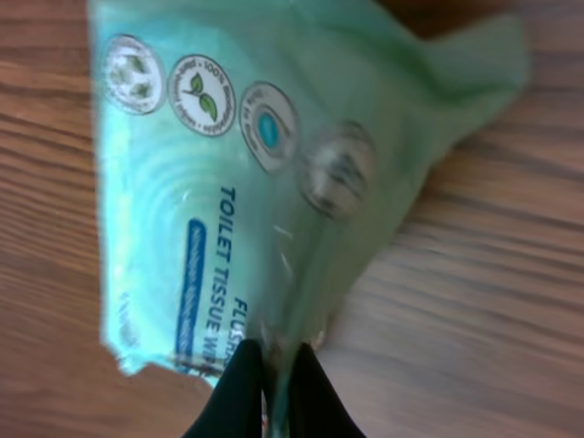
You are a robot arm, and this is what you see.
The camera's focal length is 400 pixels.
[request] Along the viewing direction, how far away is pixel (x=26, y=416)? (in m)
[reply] 0.227 meters or so.
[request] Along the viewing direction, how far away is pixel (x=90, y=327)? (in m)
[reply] 0.162 meters or so.
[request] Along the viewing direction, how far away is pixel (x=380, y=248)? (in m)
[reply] 0.104 meters or so.
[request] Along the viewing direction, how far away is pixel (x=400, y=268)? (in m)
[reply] 0.106 meters or so.
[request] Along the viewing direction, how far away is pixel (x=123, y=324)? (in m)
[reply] 0.126 meters or so.
